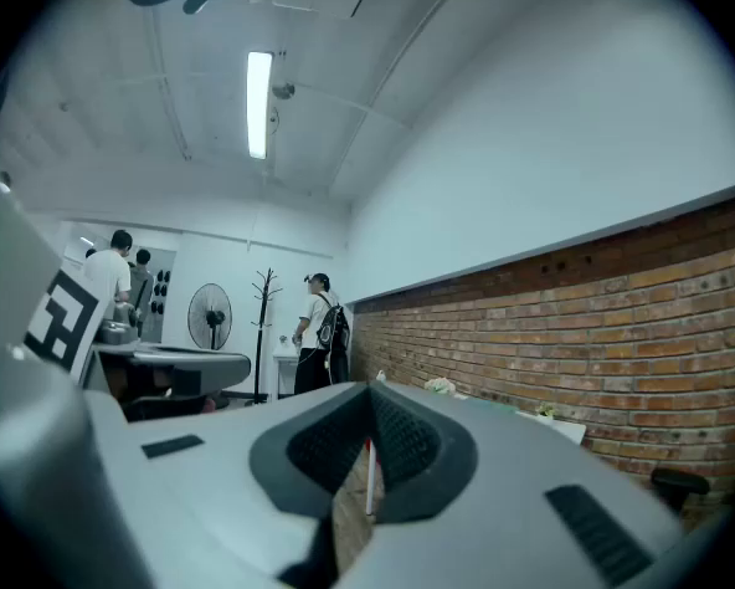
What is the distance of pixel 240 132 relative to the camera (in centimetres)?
175.6

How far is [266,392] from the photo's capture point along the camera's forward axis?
2.123 metres

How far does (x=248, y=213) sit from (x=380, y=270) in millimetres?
2243

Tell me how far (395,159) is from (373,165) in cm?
56.3

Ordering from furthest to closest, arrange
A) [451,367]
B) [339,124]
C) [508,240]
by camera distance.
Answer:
[339,124] > [451,367] > [508,240]

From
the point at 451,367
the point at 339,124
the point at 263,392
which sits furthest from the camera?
the point at 263,392

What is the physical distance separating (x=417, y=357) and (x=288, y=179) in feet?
10.290

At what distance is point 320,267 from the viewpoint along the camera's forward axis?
2.723 meters

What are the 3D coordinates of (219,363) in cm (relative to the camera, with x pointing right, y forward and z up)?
(-12.1, 12.5, -5.7)

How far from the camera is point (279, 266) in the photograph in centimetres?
248.8

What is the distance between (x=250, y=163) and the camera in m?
2.325

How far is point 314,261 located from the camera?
8.872ft

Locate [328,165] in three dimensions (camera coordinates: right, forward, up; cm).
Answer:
(-57.7, 237.8, 188.1)

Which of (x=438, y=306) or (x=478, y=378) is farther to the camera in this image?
(x=438, y=306)

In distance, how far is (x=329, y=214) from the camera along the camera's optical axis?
2.939 m

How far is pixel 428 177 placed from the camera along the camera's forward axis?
4.073 feet

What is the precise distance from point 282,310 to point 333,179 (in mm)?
2071

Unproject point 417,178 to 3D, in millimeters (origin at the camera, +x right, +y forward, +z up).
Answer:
(421, 1380, 971)

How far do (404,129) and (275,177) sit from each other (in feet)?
6.980

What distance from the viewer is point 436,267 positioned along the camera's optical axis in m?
1.099

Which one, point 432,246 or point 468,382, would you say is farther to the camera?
point 432,246

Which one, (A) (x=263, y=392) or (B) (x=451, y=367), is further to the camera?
(A) (x=263, y=392)

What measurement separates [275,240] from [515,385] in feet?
9.840
